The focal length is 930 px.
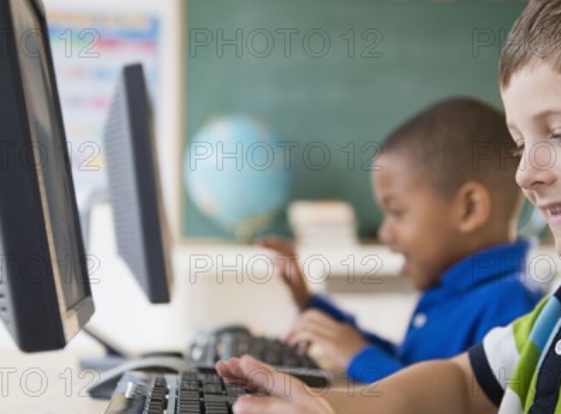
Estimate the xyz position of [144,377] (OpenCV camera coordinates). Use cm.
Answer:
(-14, 18, 99)

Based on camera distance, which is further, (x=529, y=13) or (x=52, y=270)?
(x=529, y=13)

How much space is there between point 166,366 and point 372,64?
2.92 meters

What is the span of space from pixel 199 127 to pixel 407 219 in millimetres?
2144

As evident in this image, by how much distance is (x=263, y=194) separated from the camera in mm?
3744

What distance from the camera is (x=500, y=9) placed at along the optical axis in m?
3.90

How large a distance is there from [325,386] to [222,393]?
0.41m

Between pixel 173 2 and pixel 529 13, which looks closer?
pixel 529 13

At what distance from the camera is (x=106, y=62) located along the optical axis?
3969 millimetres

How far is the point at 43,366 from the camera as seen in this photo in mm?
1597

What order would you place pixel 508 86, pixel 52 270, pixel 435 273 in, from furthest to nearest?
pixel 435 273 → pixel 508 86 → pixel 52 270

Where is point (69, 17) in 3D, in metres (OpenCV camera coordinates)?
(-0.86, -0.77, 3.87)

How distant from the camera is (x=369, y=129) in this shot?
3915 millimetres

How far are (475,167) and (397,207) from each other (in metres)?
0.17

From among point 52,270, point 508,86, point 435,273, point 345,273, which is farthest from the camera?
point 345,273

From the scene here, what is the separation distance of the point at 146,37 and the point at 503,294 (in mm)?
2700

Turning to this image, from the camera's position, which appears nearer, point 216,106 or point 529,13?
point 529,13

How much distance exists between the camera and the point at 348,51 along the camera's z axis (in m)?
3.94

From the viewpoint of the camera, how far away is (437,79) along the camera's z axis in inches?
154

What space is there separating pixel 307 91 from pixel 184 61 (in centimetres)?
52

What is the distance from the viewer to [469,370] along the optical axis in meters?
1.03

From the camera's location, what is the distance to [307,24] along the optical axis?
389cm

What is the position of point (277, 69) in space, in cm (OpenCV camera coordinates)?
(-1, -57, 391)
